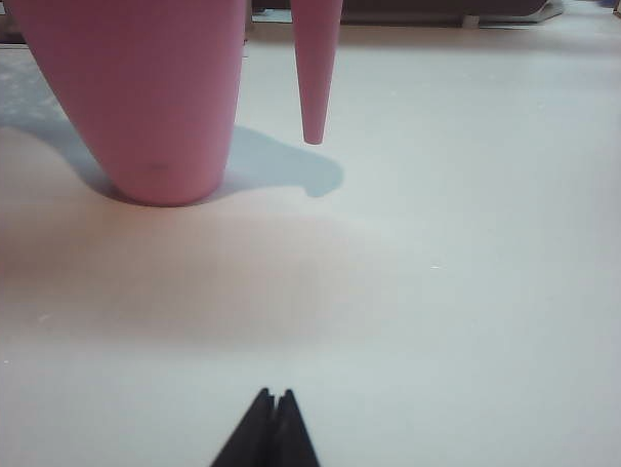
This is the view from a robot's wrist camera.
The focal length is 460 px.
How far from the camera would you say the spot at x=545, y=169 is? 38.7 centimeters
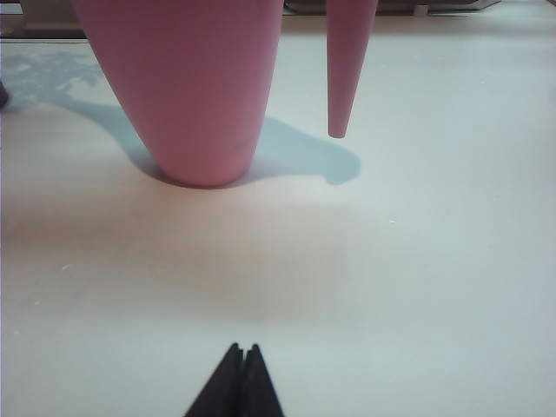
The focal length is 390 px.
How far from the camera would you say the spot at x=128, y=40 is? 22.2 centimeters
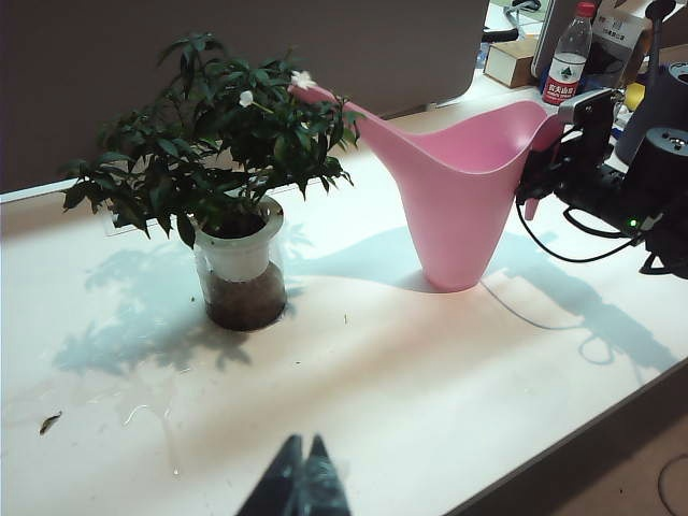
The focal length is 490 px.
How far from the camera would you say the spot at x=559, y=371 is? 57.8 centimeters
